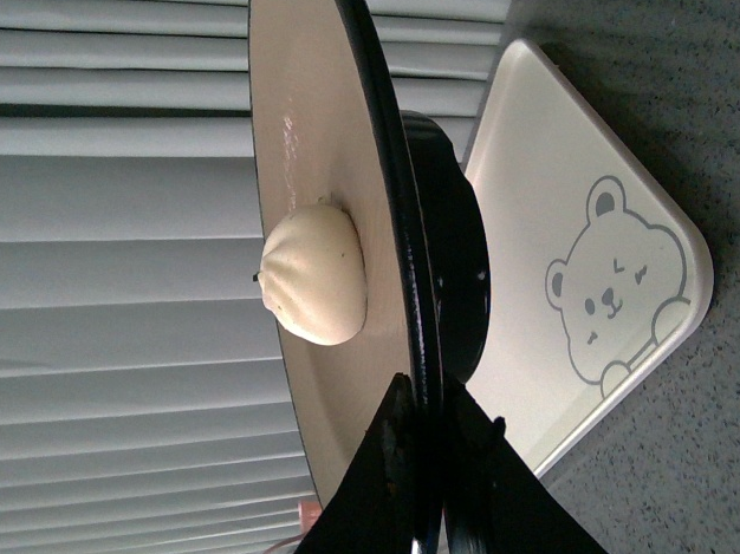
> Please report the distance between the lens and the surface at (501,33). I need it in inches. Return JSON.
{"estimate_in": 14.9}
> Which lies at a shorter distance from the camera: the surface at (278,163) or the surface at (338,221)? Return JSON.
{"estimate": "surface at (338,221)"}
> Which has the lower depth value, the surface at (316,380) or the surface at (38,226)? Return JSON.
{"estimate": "surface at (316,380)"}
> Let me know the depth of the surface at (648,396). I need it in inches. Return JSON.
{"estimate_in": 9.1}
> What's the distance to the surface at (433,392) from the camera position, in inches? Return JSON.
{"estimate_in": 3.1}
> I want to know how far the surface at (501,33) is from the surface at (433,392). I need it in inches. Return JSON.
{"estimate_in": 15.1}
